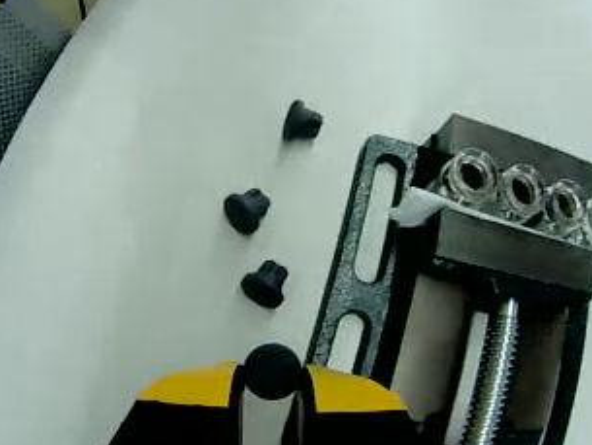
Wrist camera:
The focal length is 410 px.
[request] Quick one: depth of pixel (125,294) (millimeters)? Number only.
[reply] 166
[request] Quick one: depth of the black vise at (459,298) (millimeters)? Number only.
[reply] 147
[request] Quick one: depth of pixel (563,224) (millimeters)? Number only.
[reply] 132
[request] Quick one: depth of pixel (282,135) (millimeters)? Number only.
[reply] 191
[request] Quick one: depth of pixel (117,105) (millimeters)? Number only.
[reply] 191
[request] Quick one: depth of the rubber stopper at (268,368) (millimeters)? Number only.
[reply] 117
